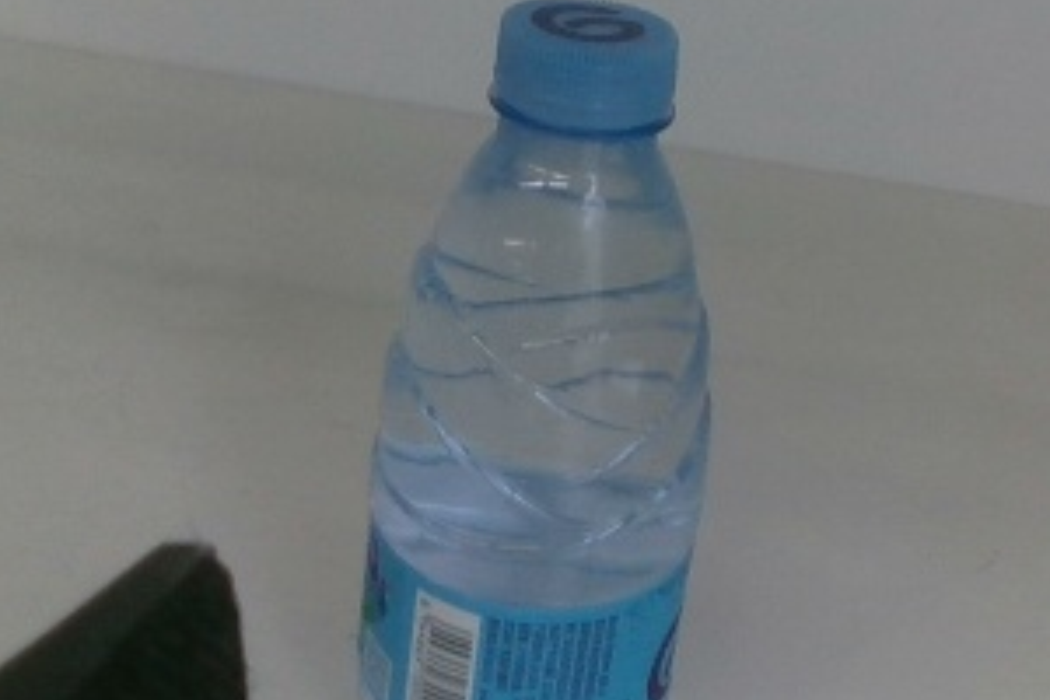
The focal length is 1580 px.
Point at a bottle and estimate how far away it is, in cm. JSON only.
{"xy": [544, 435], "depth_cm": 27.6}
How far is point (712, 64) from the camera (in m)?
0.648
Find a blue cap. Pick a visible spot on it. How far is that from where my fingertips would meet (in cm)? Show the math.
Where the fingertips would meet: at (728, 643), depth ≈ 11.9 cm
Blue cap: at (589, 50), depth ≈ 26.7 cm
Forward = object depth − fingertip depth = 26.7 − 11.9 = 14.8 cm
Right of the fingertips ≈ -1.5 cm
Down from the fingertips ≈ -6.0 cm
Distance = √(forward² + right² + down²) = √(14.8² + (-1.5)² + (-6.0)²) = 16.0 cm
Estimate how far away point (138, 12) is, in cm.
66.0
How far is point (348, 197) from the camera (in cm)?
57.4
